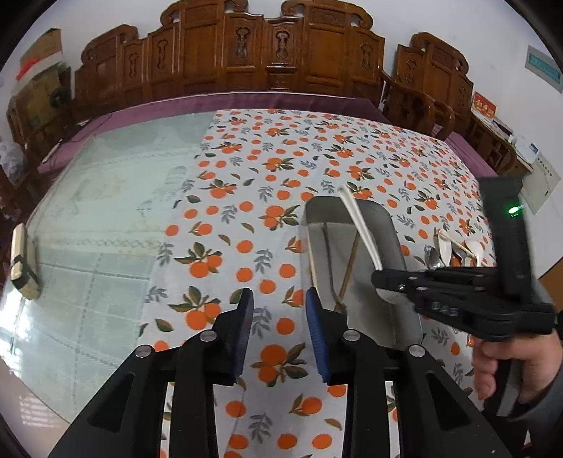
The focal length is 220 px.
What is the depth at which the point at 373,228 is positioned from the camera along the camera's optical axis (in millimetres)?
314

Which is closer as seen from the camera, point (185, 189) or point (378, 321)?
point (378, 321)

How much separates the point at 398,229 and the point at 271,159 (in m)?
0.27

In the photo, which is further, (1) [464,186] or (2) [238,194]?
(1) [464,186]

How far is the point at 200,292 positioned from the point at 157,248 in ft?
0.34

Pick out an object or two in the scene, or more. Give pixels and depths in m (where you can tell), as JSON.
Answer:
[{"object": "small pale block", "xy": [21, 261]}, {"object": "metal tray", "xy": [383, 227], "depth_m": 0.292}]

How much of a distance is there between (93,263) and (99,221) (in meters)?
0.10

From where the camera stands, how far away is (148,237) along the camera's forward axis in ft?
0.98

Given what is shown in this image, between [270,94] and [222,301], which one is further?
[270,94]

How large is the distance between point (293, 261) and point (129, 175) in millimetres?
405

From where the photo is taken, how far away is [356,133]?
1.779 ft

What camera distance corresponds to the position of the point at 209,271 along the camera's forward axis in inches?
10.60

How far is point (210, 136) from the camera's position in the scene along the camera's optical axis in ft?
1.58

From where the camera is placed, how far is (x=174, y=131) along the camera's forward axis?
1.662ft

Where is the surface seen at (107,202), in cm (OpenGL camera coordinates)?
(-35.4, 5.8, -34.2)

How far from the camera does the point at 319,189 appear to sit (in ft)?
1.24

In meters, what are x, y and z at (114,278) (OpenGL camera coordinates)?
(-0.248, -0.070, -0.250)

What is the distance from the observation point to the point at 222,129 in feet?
1.65
